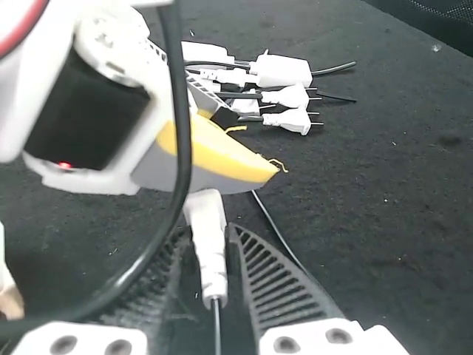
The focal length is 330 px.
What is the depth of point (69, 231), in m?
0.207
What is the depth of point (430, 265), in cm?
21.2
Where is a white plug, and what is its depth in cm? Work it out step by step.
Pixel: (294, 120)
Opposite edges: (290, 130), (295, 108)
Size in the image = sqrt((295 - 290)^2 + (130 - 108)^2) = 23 px
Real size: about 1.8 cm
Depth = focal length * real size / size in the image = 330 * 1.8 / 23 = 25.8 cm
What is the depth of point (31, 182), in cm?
22.7
